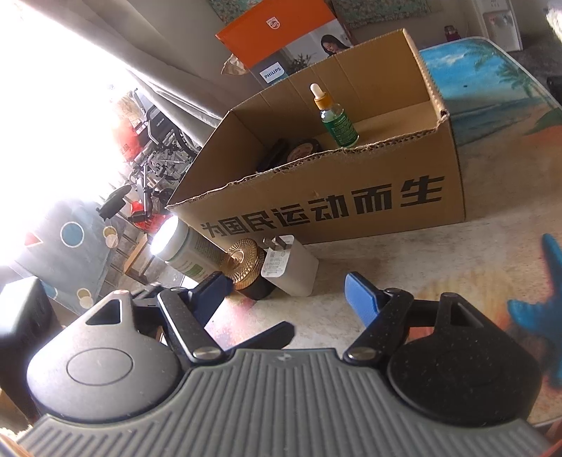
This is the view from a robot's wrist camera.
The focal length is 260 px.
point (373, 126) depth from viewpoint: 0.352 metres
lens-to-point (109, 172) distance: 2.019 metres
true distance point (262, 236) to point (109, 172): 2.372 metres
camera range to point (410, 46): 0.211 metres
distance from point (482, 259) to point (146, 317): 0.225 metres
